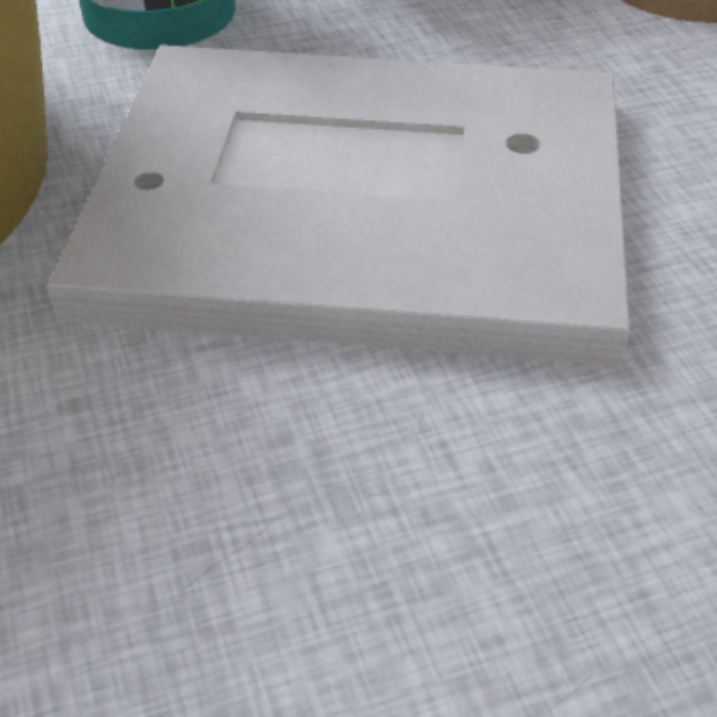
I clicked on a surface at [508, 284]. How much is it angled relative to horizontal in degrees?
Roughly 0 degrees

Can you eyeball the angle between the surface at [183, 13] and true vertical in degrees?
Roughly 1 degree

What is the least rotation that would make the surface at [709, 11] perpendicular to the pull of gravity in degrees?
Roughly 81 degrees

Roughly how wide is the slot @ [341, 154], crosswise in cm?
Roughly 4 cm

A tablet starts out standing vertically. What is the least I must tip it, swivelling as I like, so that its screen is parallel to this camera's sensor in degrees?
Roughly 45 degrees

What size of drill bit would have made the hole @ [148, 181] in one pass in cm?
Roughly 1 cm

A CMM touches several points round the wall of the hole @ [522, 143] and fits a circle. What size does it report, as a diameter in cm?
Roughly 1 cm

